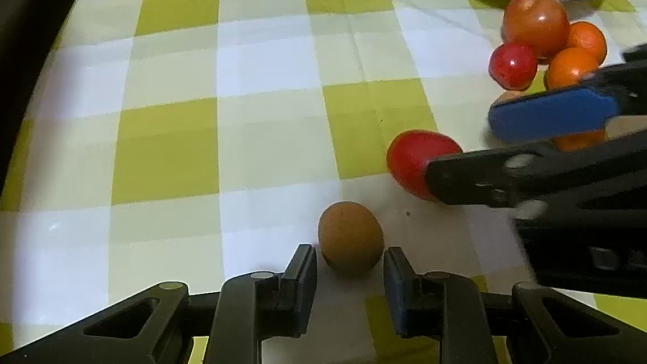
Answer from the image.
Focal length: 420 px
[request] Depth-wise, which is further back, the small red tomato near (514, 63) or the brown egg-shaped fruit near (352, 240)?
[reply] The small red tomato
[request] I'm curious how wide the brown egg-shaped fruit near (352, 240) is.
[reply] Around 0.025 metres
